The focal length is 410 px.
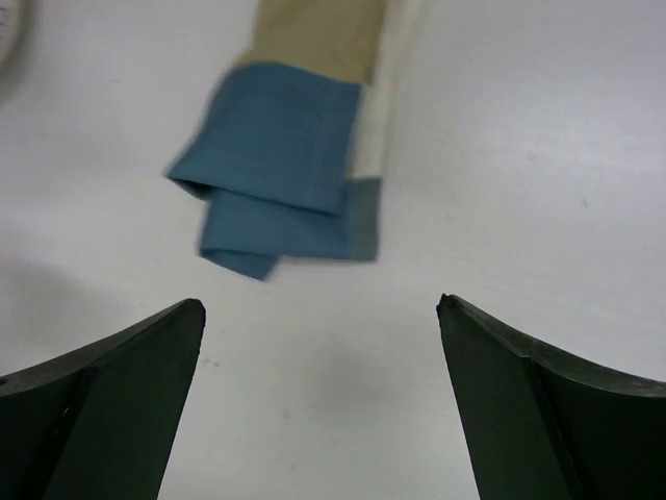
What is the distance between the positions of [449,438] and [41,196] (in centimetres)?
45.9

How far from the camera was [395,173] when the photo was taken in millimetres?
306

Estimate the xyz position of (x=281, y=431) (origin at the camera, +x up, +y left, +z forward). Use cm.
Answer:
(-15.3, 4.6, 35.0)

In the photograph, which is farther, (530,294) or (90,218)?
(90,218)

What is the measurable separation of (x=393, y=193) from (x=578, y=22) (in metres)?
0.160

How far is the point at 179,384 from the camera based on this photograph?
0.125 meters

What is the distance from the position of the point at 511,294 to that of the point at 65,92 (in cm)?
45.7

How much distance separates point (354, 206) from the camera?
0.301m

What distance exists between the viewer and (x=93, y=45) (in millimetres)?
397

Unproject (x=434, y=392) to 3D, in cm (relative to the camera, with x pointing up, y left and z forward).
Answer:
(-10.4, -7.4, 30.5)

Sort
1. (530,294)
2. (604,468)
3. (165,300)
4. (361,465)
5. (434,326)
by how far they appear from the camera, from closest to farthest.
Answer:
(604,468) < (530,294) < (434,326) < (361,465) < (165,300)

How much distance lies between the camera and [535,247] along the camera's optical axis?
0.277m

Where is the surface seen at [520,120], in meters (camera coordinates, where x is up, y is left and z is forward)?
(0.090, -0.126, 0.276)

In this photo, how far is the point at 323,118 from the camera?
282mm

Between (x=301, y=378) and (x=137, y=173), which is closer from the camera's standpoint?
(x=301, y=378)

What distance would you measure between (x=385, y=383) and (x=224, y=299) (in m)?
0.156

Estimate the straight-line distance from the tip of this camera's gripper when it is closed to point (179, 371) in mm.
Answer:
52

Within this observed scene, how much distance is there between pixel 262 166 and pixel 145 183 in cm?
16.8

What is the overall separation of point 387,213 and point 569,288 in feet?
0.439

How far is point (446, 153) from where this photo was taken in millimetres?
293

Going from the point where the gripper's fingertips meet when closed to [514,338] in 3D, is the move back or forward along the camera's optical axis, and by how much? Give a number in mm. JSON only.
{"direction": "back", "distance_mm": 49}

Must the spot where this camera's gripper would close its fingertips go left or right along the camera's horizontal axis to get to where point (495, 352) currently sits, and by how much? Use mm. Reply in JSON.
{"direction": "right", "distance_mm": 44}

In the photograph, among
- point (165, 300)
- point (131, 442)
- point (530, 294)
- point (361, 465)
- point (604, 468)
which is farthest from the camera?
point (165, 300)

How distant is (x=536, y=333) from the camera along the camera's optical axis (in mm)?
280

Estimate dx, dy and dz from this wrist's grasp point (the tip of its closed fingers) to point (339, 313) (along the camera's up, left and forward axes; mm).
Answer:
(-28, -9, 178)

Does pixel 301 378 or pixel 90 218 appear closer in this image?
pixel 301 378

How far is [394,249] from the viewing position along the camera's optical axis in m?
0.309
